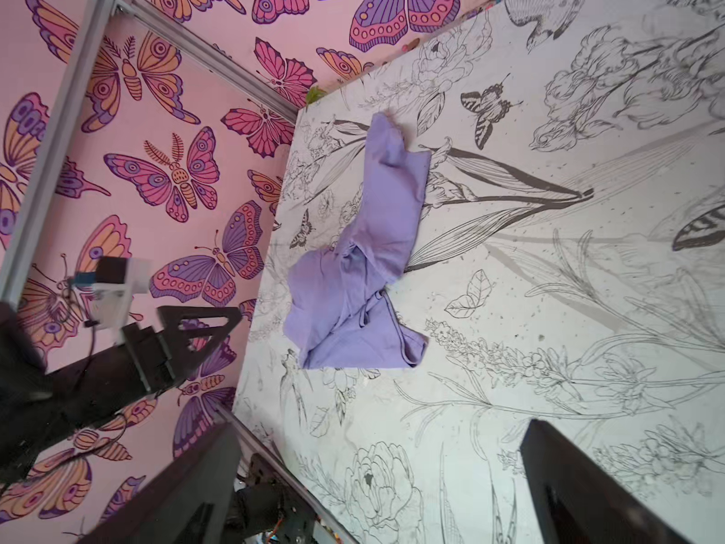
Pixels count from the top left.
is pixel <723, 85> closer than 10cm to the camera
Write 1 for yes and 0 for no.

0

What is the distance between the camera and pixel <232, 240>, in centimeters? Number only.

74.9

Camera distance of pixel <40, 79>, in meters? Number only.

0.523

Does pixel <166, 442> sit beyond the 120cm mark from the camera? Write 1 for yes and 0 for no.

0

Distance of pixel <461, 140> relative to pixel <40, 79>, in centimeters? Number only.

68.2

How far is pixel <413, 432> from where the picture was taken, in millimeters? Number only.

378

